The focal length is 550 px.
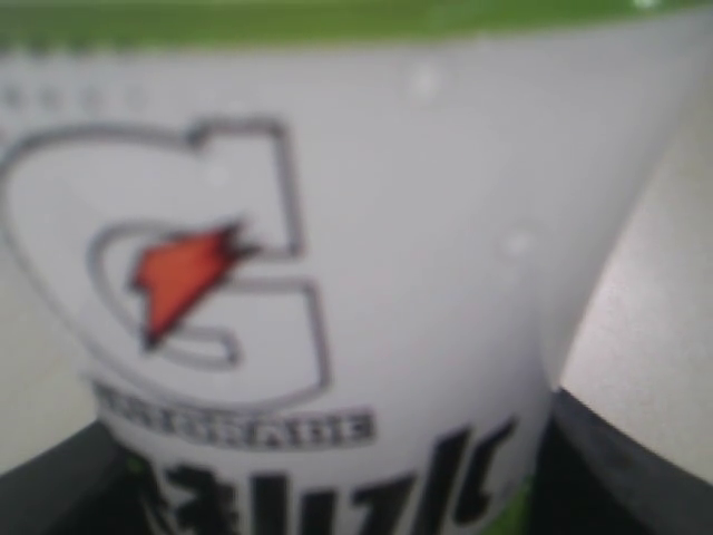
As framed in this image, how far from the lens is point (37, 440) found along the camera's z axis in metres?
0.199

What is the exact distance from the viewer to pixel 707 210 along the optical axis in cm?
26.4

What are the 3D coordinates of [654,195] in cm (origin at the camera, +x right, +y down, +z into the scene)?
(15.2, -2.4, 28.1)

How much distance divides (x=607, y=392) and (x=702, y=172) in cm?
17.6

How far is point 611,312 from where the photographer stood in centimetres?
21.4

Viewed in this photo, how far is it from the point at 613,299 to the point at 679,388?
0.155 ft

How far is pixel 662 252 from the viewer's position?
0.241m

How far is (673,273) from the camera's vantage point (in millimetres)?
228

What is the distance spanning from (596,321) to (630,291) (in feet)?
0.079

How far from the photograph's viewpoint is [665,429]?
0.168 metres

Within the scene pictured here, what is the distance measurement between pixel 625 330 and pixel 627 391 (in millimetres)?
31

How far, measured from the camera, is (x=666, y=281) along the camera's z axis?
0.737 ft

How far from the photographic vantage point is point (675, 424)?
169 millimetres

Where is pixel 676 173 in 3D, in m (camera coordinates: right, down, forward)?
(0.173, -0.037, 0.297)

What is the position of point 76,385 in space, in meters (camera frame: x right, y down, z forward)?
(-0.112, 0.057, 0.222)

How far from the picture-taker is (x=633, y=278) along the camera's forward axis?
230 mm

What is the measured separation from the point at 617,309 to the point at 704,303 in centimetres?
3.2
